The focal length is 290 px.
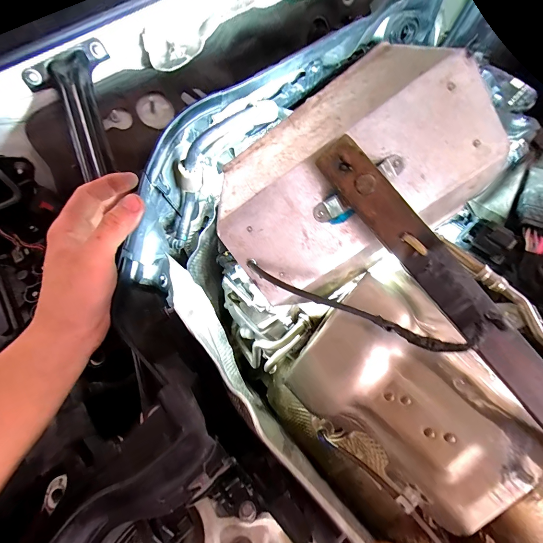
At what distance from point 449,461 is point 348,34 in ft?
1.723

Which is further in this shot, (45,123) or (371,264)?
(45,123)

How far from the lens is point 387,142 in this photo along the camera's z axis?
9.42 inches

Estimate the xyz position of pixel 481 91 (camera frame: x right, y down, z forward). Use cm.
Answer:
(16.4, -14.0, 23.0)

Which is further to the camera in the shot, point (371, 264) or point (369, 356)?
point (371, 264)

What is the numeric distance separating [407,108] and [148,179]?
0.248m

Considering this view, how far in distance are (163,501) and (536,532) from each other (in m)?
0.289

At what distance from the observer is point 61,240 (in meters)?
0.222

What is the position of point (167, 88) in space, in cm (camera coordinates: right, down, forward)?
(-16.0, -28.1, 45.2)

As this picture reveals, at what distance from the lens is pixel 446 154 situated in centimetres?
24.2

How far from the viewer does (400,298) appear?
0.302m

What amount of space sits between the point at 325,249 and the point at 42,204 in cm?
38.5

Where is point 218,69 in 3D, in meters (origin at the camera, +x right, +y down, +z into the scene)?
(-0.090, -0.338, 0.493)

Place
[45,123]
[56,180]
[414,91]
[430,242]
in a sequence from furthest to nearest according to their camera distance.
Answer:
1. [56,180]
2. [45,123]
3. [414,91]
4. [430,242]

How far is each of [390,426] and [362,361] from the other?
0.063 m

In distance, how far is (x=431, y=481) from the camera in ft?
0.822

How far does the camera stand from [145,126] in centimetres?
45.1

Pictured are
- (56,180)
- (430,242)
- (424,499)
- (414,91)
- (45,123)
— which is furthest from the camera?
(56,180)

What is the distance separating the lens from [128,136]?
0.467 m

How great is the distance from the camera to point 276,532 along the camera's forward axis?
10.63 inches

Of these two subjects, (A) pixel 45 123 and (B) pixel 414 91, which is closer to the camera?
(B) pixel 414 91

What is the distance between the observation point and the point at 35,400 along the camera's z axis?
201 millimetres
